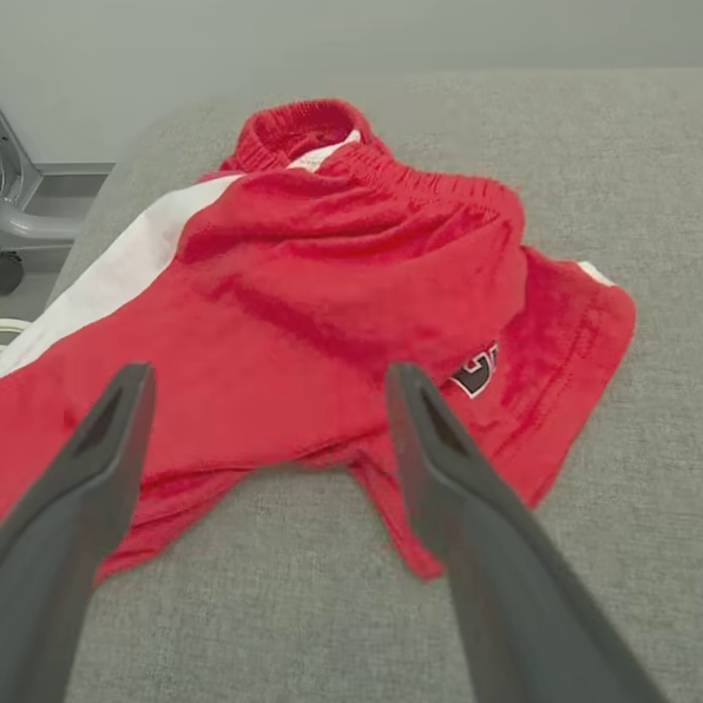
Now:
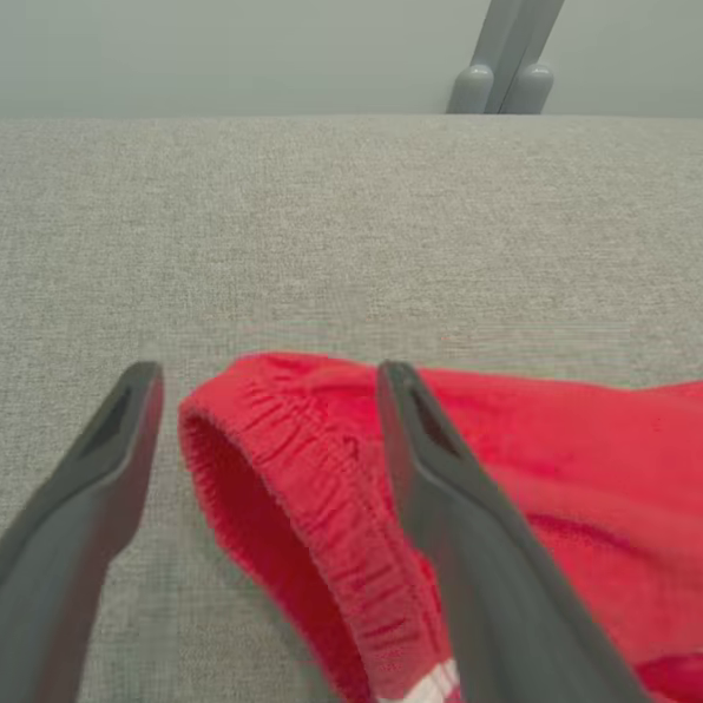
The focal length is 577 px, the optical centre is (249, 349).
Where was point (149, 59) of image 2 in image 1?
[512, 23]
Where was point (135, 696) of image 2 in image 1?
out of view
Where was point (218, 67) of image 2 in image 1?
[580, 30]
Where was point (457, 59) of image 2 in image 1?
out of view
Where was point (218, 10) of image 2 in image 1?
out of view
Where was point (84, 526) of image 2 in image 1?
on the gripper
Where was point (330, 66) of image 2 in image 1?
[702, 27]
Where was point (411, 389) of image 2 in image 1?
on the gripper
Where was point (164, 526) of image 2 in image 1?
out of view
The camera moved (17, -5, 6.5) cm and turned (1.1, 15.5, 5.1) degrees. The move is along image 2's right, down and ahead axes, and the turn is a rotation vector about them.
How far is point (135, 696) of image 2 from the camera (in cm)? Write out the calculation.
Same point in image 1: out of view, so can't triangulate
Depth ≈ 15.6 cm
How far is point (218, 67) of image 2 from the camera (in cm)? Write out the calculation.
Same point in image 1: (580, 30)
Lens distortion: too large to triangulate
Depth ≈ 57.4 cm
